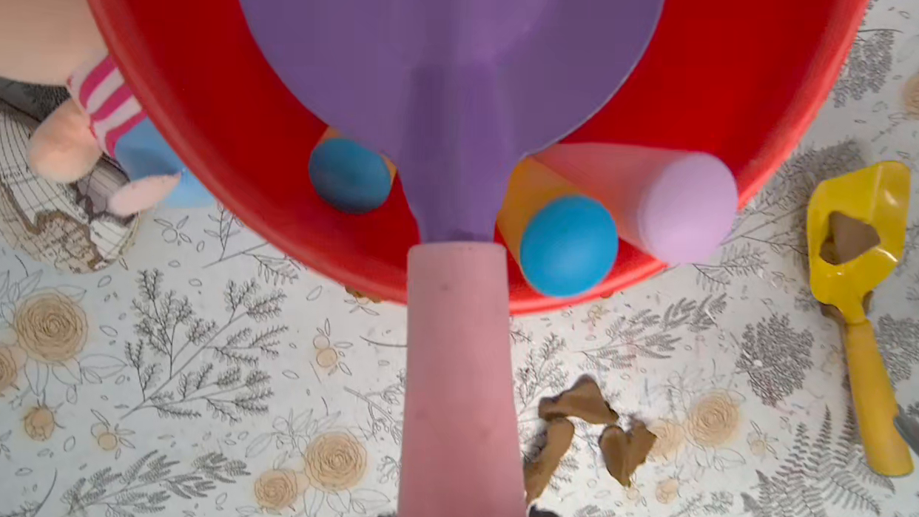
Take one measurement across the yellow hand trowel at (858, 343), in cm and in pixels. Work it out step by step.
Actual size: about 17.9 cm
Opposite edges: (857, 171), (860, 437)
Apparent size = sqrt((860 - 857)^2 + (437 - 171)^2) = 266 px
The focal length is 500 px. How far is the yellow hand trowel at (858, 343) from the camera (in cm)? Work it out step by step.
Distance = focal length * actual size / apparent size = 500 * 17.9 / 266 = 33.6 cm
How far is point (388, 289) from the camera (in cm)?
13.3
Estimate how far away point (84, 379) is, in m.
0.30
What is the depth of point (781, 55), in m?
0.15
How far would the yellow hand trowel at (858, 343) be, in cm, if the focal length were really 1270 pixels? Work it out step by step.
Distance = focal length * actual size / apparent size = 1270 * 17.9 / 266 = 85.5 cm
